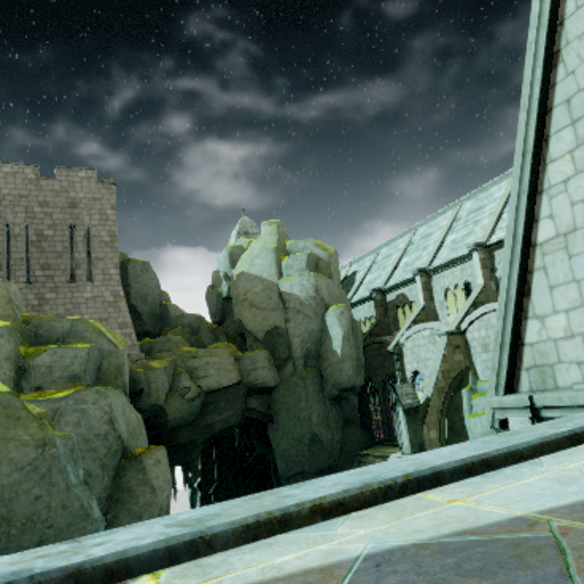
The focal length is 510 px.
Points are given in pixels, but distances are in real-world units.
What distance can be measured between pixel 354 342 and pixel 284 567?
32.9m

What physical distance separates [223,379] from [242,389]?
1773mm

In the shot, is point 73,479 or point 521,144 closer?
point 521,144

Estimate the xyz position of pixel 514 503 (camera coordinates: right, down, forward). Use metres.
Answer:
(0.88, 0.82, 1.92)

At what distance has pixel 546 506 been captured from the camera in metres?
1.80

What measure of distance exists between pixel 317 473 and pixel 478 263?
54.7 ft

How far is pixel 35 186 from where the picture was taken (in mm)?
32744

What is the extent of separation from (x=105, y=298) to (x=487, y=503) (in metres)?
32.8

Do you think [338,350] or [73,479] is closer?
[73,479]

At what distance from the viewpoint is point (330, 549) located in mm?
1786

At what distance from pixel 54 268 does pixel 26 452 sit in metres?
22.3

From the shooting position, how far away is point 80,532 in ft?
41.7

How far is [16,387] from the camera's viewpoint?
19.6 m

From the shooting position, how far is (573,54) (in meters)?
6.00

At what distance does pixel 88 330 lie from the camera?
74.3ft

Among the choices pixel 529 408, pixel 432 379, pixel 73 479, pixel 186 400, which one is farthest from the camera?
pixel 186 400

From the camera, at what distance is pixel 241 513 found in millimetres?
2215

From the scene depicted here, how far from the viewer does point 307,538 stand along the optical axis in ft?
6.47

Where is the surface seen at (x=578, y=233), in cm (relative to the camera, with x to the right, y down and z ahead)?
(368, -75, 606)

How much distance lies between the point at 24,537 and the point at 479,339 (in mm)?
21763

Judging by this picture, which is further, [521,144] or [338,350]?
[338,350]

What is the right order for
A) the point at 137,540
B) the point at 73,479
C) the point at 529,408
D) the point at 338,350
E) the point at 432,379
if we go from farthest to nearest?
1. the point at 338,350
2. the point at 432,379
3. the point at 73,479
4. the point at 529,408
5. the point at 137,540

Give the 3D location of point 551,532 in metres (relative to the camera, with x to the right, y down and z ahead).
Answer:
(0.82, 0.76, 1.54)
